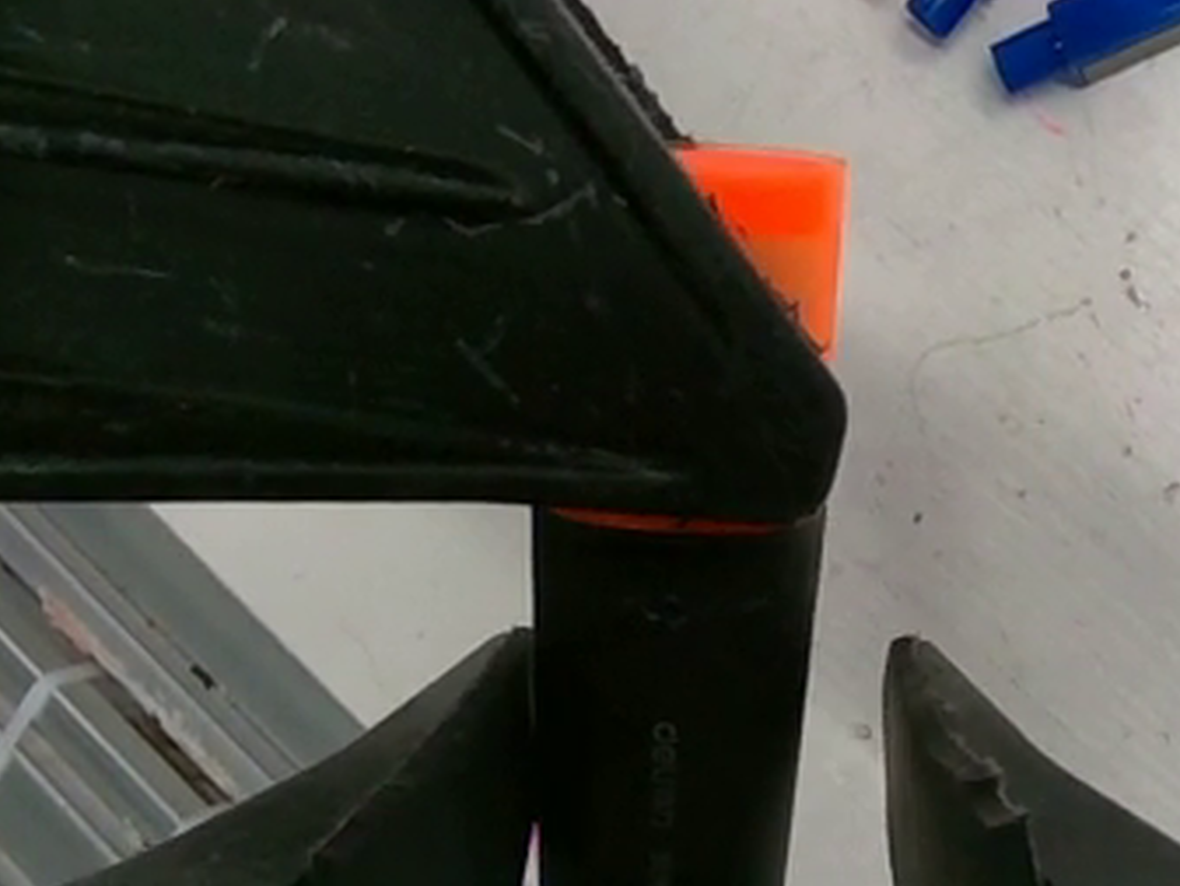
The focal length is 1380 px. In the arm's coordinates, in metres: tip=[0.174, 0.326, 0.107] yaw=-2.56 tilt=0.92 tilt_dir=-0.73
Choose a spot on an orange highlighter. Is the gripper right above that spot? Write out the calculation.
Orange highlighter: at (670, 621)
Going straight down, the gripper lands at: (710, 674)
Offset right in the image ≈ 0.004 m
Offset up in the image ≈ 0.007 m
Image right, in the arm's axes = (cos(yaw), sin(yaw)) = (cos(-2.56), sin(-2.56)) = (-0.836, -0.549)
Image up, in the arm's axes = (-sin(yaw), cos(yaw)) = (0.549, -0.836)
Move = offset right × image right + offset up × image up = 0.004 × (-0.836, -0.549) + 0.007 × (0.549, -0.836) = (0.000, -0.008) m
Target = tip + move = (0.174, 0.326) + (0.000, -0.008) = (0.174, 0.318) m
Length of the move = √(0.000² + (-0.008)²) = 0.008 m
Lined up (within 0.02 m)? 0.008 < 0.02, so yes
